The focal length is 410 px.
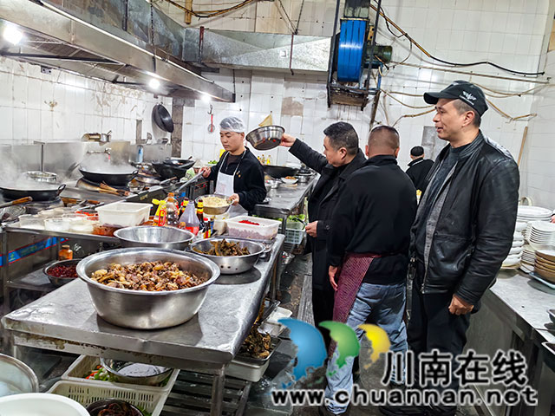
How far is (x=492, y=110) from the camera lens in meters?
7.26

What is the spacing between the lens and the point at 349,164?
2.92 m

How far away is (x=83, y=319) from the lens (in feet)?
4.58

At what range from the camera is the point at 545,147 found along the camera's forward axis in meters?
6.14

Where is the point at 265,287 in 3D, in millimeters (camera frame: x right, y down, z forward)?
(-56, 382, 1978)

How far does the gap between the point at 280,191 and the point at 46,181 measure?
8.42ft

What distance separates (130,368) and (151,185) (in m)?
2.98

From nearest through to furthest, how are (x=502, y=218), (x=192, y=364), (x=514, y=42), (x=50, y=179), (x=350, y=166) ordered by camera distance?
1. (x=192, y=364)
2. (x=502, y=218)
3. (x=350, y=166)
4. (x=50, y=179)
5. (x=514, y=42)

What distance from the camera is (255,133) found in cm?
348

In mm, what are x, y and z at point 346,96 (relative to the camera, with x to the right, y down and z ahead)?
(1138, -1840, 6789)

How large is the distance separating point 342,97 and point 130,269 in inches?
236

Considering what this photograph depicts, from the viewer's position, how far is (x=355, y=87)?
20.1 feet

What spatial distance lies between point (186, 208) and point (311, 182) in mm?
4335

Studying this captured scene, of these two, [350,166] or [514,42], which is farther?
[514,42]

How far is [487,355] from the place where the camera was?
272cm

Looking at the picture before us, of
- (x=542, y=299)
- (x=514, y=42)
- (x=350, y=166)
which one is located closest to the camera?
(x=542, y=299)

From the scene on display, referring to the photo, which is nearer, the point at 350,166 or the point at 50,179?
the point at 350,166

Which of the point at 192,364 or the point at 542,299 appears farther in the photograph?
the point at 542,299

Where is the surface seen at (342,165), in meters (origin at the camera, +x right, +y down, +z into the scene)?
(0.47, -0.30, 2.98)

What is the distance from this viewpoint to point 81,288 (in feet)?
5.40

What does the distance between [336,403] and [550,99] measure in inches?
242

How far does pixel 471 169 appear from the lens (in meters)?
2.05

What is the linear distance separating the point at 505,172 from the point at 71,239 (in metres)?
3.18
